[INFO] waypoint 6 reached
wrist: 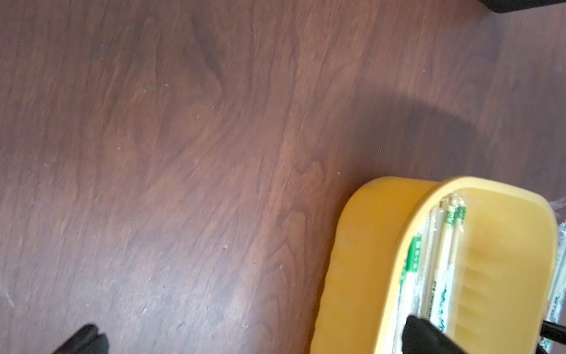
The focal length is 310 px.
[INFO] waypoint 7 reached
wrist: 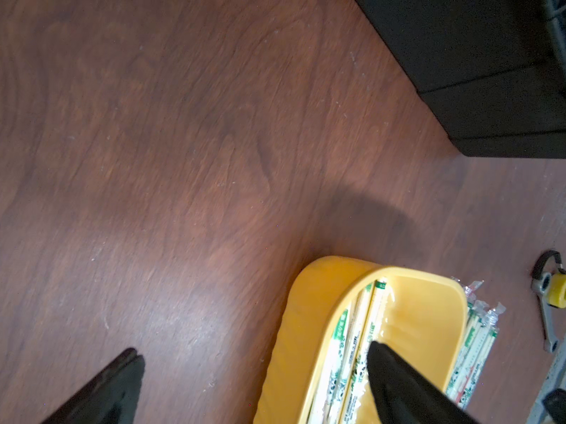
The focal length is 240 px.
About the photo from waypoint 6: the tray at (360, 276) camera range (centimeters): 20
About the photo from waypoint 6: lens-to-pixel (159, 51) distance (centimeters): 15
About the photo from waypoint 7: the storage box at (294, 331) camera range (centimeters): 18
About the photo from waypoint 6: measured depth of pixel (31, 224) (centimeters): 14
